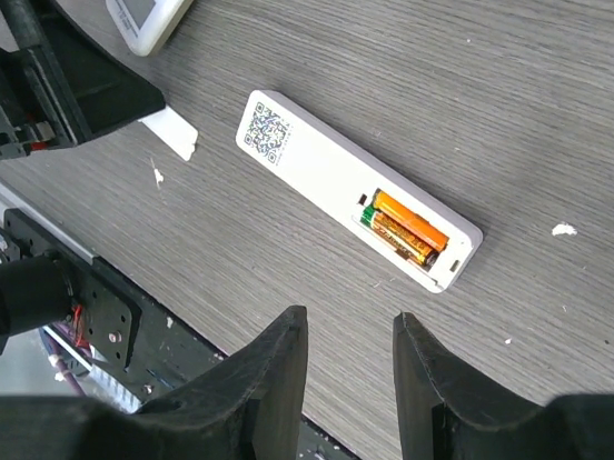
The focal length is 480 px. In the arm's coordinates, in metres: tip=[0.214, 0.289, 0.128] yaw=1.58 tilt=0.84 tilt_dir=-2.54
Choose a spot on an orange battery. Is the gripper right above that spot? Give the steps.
Orange battery: pixel (396, 211)
Going straight down, the gripper lands at: (459, 264)
Error right in the picture ≈ -0.033 m
Error up in the picture ≈ 0.023 m
Picture right, in the arm's axes = (cos(yaw), sin(yaw)) = (cos(1.58), sin(1.58)) = (-0.009, 1.000)
Picture up, in the arm's axes = (-sin(yaw), cos(yaw)) = (-1.000, -0.009)
Move = error right × picture right + error up × picture up = -0.033 × (-0.009, 1.000) + 0.023 × (-1.000, -0.009) = (-0.023, -0.033) m
Target = tip + move = (0.214, 0.289) + (-0.023, -0.033) = (0.191, 0.256) m
Length of the move = √((-0.023)² + (-0.033)²) = 0.040 m
Lined up (within 0.02 m)? 0.040 ≥ 0.02, so no
